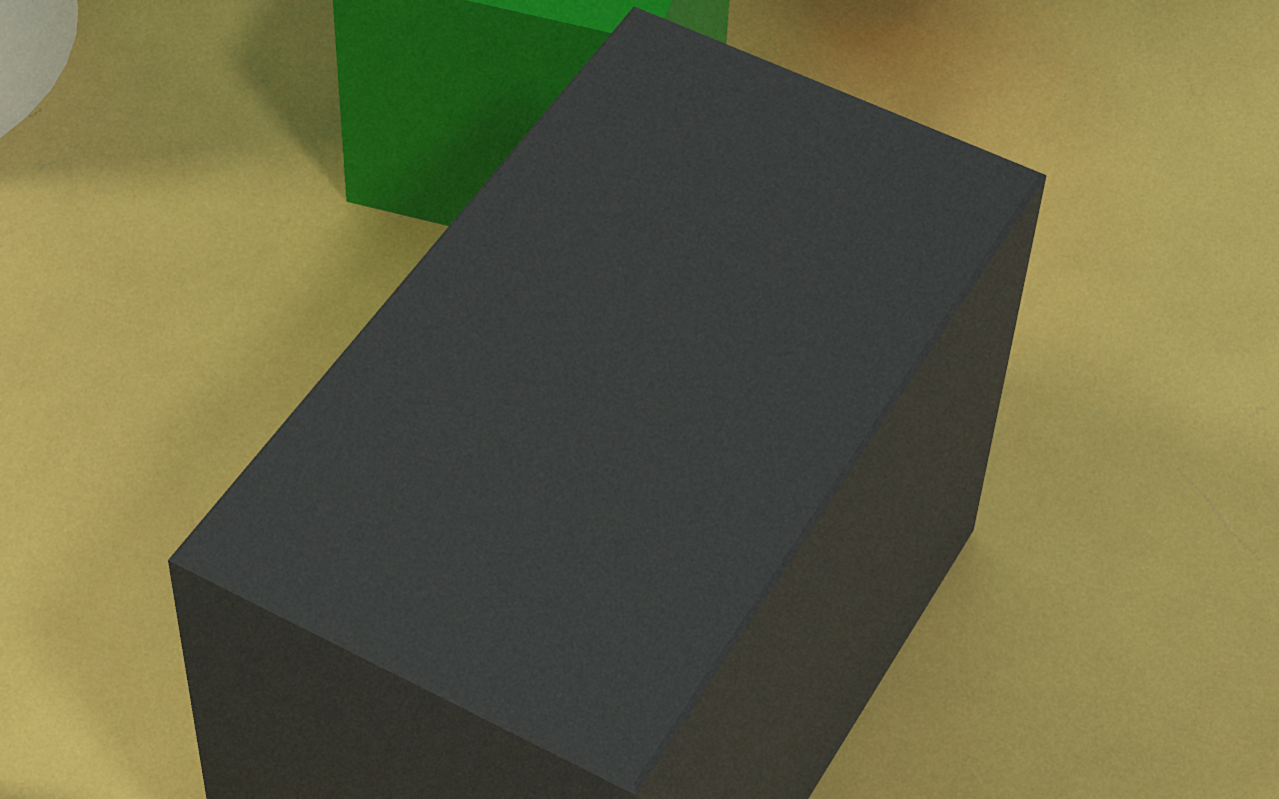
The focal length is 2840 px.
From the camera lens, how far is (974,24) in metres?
0.550

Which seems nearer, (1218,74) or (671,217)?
(671,217)

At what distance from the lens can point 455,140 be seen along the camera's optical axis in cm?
49.4

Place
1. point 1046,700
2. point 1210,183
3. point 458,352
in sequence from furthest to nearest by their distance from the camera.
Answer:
1. point 1210,183
2. point 1046,700
3. point 458,352

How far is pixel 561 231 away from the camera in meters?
0.395

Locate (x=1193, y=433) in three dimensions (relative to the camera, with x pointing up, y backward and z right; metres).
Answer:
(-0.006, -0.487, 0.095)

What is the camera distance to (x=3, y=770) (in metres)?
0.436

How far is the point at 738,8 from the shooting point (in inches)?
21.69

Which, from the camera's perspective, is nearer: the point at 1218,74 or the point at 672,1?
the point at 672,1

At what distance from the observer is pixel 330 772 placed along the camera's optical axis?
1.233ft

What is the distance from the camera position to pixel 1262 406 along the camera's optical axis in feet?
1.611

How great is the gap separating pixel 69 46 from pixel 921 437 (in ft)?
0.694

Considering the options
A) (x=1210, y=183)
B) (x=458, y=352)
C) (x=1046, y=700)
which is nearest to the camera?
(x=458, y=352)

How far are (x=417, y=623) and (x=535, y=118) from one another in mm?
153

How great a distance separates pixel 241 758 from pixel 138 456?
0.102m

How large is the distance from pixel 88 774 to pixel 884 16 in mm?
219

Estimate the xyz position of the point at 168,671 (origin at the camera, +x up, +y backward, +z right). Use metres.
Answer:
(-0.043, -0.449, -0.074)

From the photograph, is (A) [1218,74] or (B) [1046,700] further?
(A) [1218,74]

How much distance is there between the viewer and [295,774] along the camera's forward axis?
0.382m

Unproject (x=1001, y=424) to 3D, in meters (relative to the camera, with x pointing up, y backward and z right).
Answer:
(-0.004, -0.487, 0.062)

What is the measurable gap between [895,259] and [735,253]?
2.2 centimetres

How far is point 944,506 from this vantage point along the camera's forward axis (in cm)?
43.9

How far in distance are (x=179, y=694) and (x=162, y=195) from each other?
0.109m
